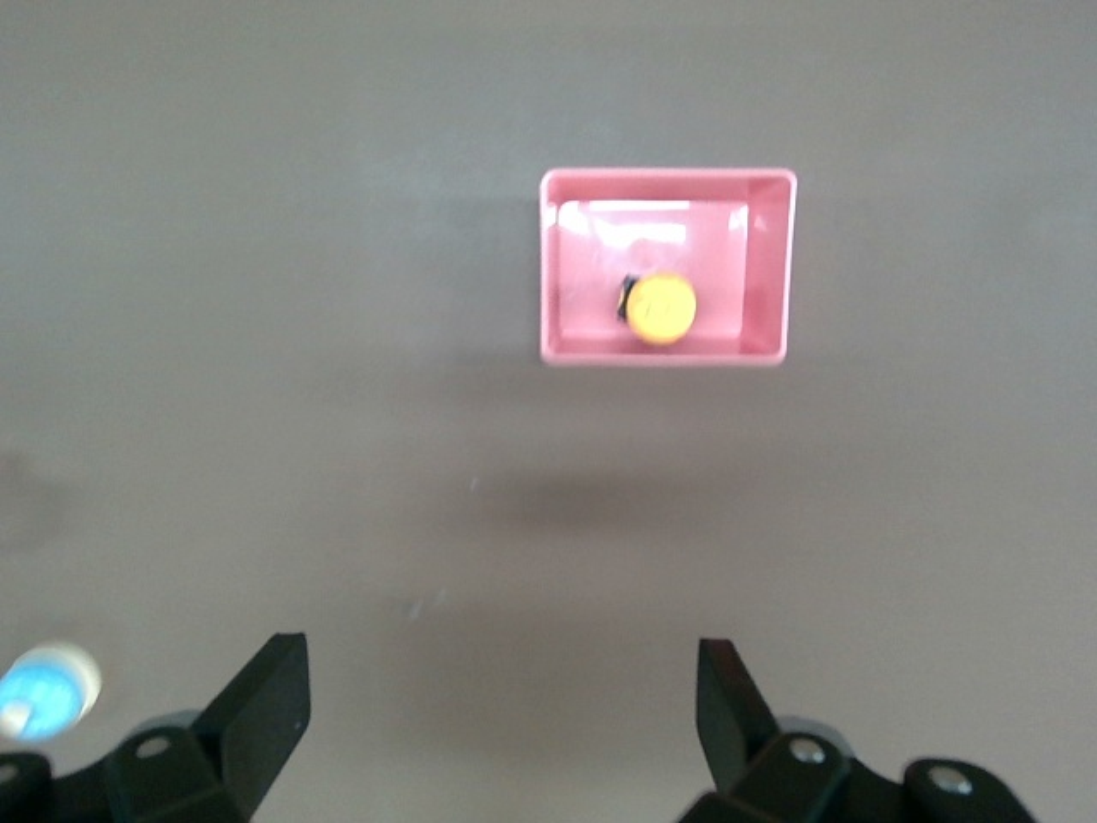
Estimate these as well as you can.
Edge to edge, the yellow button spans 39 mm.
